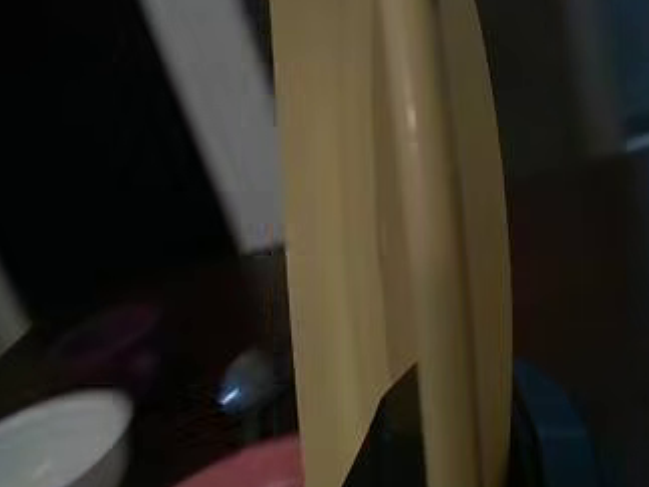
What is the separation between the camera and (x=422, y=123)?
63 millimetres

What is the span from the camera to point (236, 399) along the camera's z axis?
566mm

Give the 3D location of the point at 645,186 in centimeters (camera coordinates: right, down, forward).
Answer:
(31.6, -5.7, 78.3)

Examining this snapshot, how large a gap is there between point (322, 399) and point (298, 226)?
4.6 cm

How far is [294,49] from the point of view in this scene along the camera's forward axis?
19.5 cm

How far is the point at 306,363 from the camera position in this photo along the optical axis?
0.715ft

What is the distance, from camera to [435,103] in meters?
0.063

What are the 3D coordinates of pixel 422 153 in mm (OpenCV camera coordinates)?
(8, -7, 63)

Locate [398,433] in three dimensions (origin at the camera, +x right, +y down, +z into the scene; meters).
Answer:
(0.008, 0.020, 0.083)

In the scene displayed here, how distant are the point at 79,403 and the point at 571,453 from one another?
21.77 inches

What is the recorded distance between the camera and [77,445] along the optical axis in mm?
584

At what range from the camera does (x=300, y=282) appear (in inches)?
8.56

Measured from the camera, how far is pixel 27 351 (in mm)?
853

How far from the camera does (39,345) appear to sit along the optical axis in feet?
2.816

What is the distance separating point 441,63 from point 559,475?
39mm
